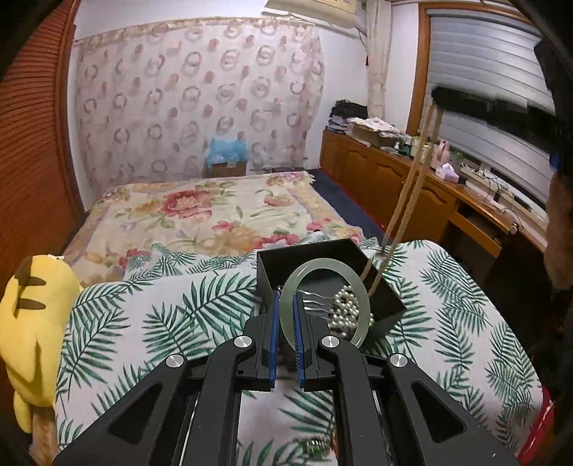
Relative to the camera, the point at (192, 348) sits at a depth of 0.20 m.
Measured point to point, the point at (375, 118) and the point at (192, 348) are 2.07 m apart.
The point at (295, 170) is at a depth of 2.01 m.
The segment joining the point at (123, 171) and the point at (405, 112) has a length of 2.57 m.
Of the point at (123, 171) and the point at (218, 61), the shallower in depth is the point at (218, 61).
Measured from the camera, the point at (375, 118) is 1.61 m away.
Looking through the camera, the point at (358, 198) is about 1.77 m away.
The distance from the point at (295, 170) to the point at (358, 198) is 0.66 m.
